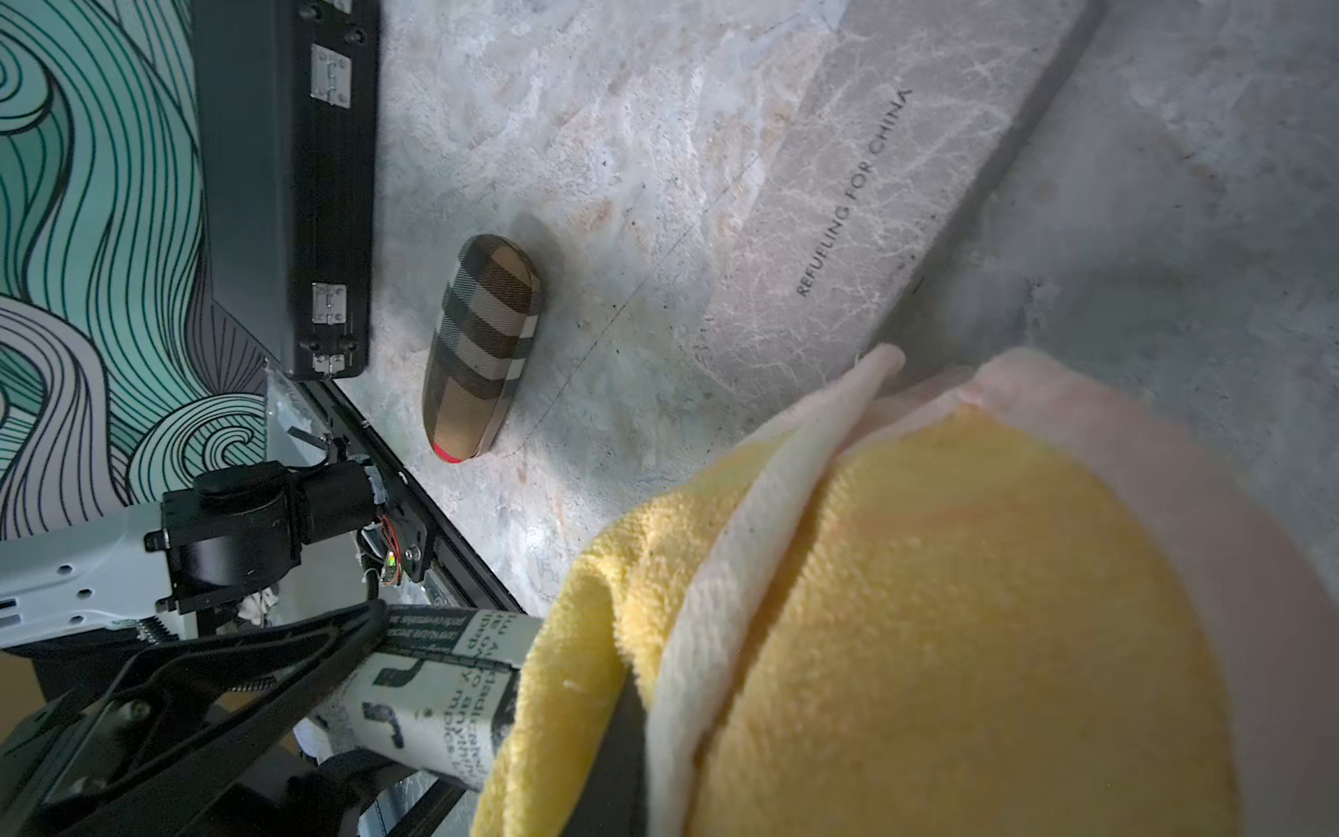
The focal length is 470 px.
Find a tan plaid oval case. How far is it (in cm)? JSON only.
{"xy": [481, 348], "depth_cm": 30.0}
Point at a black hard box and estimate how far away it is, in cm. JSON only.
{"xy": [290, 182], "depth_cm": 36.9}
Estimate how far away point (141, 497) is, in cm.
61.4
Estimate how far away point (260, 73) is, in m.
0.357
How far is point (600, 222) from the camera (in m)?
0.275
